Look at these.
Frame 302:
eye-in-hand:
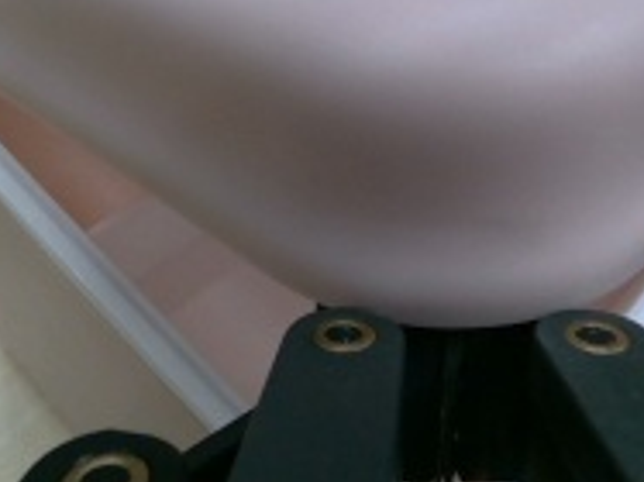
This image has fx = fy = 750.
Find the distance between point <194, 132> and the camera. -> 8.5 centimeters
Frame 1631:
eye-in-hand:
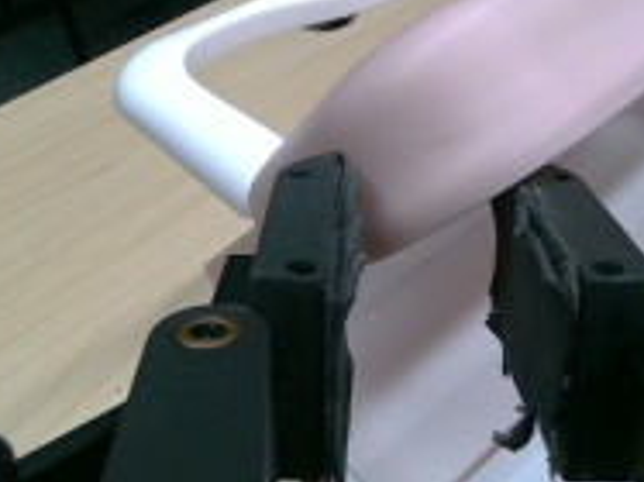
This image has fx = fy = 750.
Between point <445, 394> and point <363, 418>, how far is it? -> 2.7 centimeters
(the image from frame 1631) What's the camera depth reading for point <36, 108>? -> 53.7 centimeters
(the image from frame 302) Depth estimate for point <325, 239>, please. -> 8.1 centimeters
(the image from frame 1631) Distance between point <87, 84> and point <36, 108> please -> 4.0 centimeters
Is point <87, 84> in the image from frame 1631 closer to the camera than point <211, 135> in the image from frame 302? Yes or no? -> No
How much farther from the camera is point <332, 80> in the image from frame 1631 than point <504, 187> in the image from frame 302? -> 45.2 centimeters
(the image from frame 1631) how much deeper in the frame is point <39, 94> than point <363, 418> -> 30.8 centimeters
